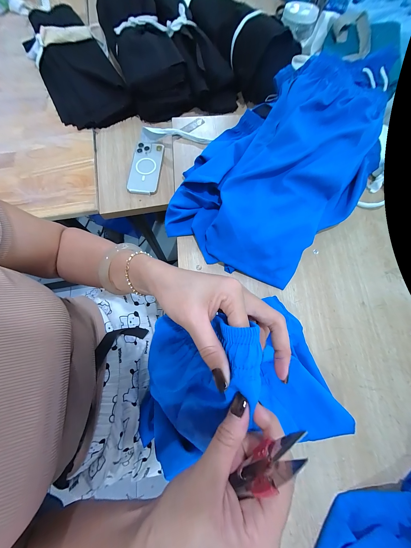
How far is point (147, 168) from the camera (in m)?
0.518
